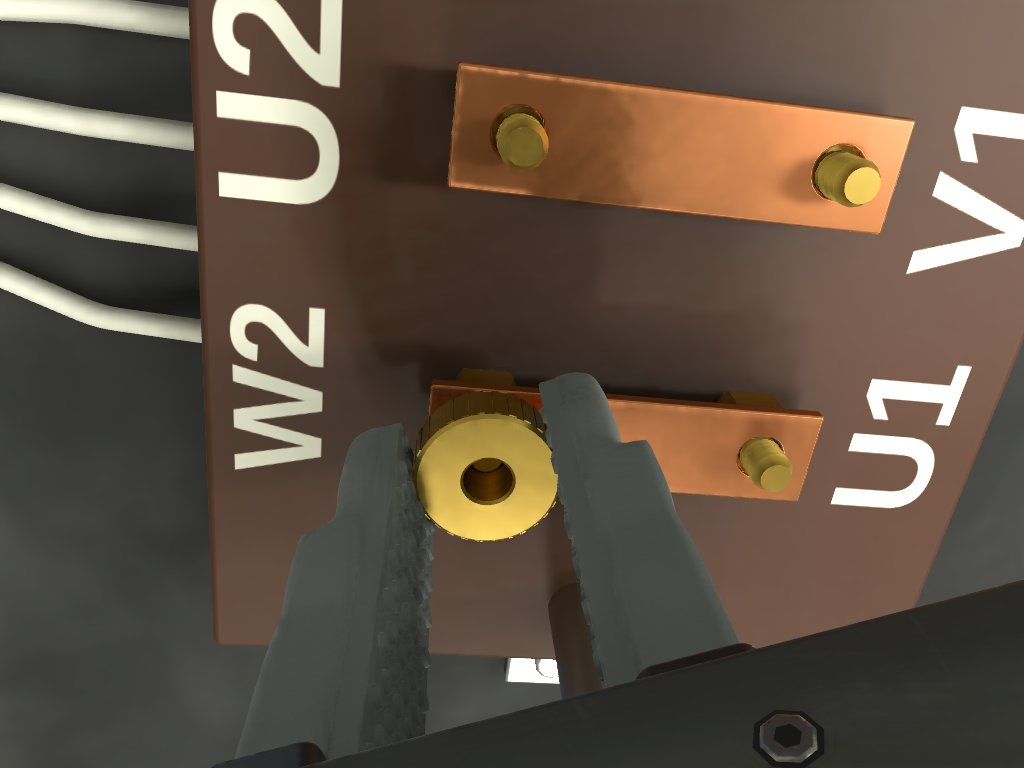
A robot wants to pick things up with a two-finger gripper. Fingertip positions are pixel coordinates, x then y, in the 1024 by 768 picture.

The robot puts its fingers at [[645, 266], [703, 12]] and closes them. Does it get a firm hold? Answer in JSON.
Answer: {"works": true}

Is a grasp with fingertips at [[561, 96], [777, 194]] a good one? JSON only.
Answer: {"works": false, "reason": "too_narrow"}

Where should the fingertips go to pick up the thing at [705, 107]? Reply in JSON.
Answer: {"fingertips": [[646, 262], [696, 12]]}

